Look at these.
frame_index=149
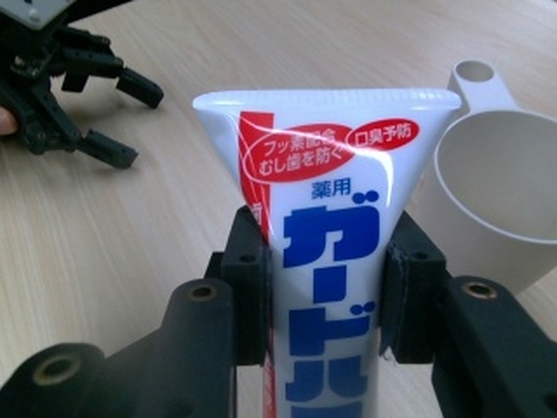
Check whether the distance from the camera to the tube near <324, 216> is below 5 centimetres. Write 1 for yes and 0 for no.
0
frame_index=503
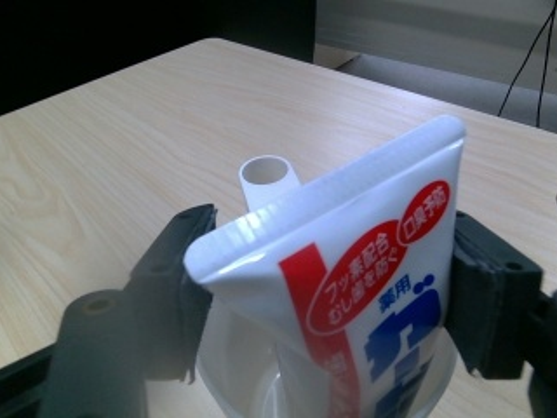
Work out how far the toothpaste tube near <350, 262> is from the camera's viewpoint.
5.4 centimetres
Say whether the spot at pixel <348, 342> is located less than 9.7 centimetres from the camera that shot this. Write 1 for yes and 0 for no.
1
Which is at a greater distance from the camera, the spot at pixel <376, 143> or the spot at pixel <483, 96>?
The spot at pixel <483, 96>
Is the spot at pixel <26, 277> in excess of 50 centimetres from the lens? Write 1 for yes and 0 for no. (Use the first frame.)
0
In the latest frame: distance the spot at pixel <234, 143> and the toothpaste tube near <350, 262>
32.0 centimetres
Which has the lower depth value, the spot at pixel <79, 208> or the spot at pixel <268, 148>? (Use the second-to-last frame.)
The spot at pixel <268, 148>
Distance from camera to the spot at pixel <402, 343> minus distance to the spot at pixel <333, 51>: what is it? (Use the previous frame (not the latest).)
-31.1 centimetres
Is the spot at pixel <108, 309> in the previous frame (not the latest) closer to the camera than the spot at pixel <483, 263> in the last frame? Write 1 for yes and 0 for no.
0
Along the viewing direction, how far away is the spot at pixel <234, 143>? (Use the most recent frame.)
36.2 centimetres
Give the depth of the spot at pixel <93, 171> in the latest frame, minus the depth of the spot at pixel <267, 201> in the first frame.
26.8 centimetres
